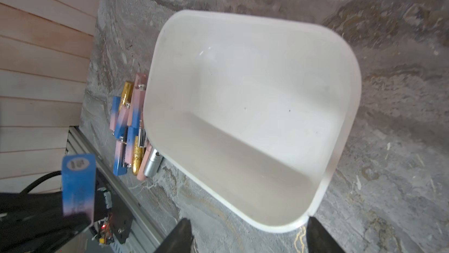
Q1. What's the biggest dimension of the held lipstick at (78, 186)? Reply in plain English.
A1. It's 46mm long.

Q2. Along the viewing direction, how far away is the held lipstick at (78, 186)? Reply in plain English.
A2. I'd say 144mm.

